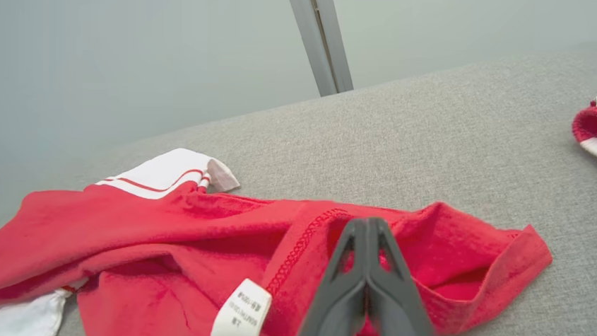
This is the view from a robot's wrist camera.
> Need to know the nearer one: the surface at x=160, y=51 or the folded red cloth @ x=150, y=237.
folded red cloth @ x=150, y=237
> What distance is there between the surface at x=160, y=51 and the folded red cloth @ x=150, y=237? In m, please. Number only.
0.638
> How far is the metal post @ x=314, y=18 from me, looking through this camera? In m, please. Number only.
0.692
